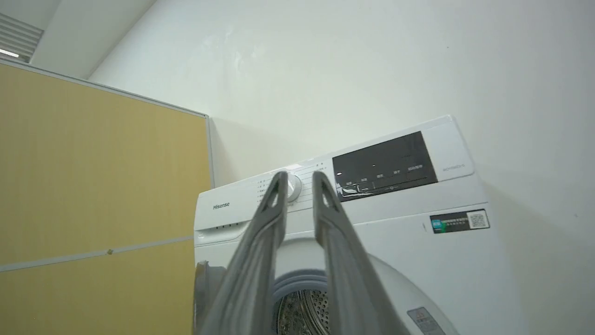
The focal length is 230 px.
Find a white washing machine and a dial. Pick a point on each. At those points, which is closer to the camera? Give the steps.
White washing machine: pixel (403, 177), depth ≈ 35.3 cm
Dial: pixel (294, 187), depth ≈ 45.1 cm
Comparison: 35.3 < 45.1
Answer: white washing machine
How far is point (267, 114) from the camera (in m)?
1.128
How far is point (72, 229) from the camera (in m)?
0.759
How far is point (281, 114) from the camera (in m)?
1.087
